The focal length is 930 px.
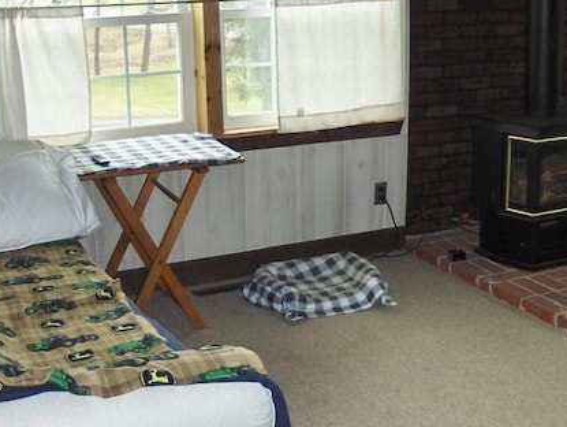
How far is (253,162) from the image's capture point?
4.56 m

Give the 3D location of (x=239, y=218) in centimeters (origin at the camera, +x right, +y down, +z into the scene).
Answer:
(-22, 2, 459)

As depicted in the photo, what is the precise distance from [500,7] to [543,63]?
61 centimetres

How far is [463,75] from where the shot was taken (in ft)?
16.4

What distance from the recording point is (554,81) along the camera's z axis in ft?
15.0

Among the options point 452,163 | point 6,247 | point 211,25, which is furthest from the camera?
point 452,163

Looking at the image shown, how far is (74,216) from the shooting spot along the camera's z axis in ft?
11.4

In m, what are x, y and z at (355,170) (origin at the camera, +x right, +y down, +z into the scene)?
(0.37, -0.22, 4.82)

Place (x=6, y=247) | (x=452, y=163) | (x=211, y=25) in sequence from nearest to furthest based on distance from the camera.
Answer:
1. (x=6, y=247)
2. (x=211, y=25)
3. (x=452, y=163)

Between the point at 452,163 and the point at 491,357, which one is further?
the point at 452,163

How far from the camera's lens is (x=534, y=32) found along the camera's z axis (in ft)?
14.9

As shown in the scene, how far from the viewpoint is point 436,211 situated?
5121mm

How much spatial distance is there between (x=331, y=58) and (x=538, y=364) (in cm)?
177

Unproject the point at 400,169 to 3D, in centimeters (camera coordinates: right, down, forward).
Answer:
(62, -24, 494)

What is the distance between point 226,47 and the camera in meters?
4.44

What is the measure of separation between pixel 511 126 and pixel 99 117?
1908 mm

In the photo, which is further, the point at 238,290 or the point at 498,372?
the point at 238,290

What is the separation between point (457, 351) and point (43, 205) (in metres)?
1.71

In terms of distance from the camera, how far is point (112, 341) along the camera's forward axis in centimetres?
260

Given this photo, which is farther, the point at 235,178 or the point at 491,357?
the point at 235,178

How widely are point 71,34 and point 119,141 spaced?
0.51 meters

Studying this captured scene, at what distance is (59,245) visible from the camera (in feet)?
11.5

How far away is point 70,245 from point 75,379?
1.61 meters
